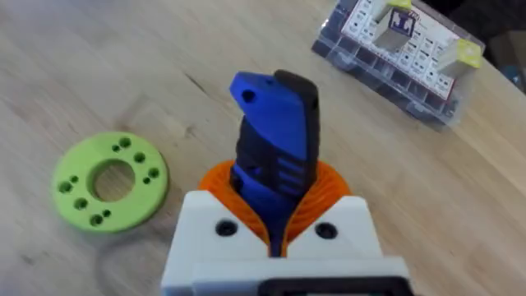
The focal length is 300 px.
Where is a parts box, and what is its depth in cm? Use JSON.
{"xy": [408, 53], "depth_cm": 32.9}
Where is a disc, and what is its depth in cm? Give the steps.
Pixel: (110, 181)
Edge pixels: (110, 132), (110, 232)
Span in pixels = 232 - 132 = 100 px
Actual span: about 8.5 cm
Distance = focal length * actual span / span in pixels = 300 * 8.5 / 100 = 25.5 cm
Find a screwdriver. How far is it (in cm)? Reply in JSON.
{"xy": [275, 156], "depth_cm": 15.7}
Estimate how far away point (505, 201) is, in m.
0.36
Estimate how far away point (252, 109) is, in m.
0.15
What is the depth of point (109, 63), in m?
0.30
